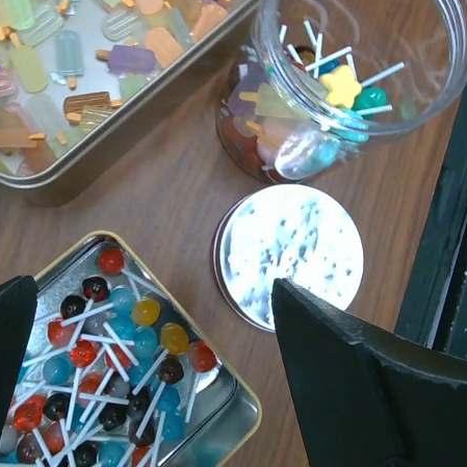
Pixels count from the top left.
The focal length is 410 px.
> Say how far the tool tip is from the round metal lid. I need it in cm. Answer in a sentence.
The round metal lid is 11.1 cm away.
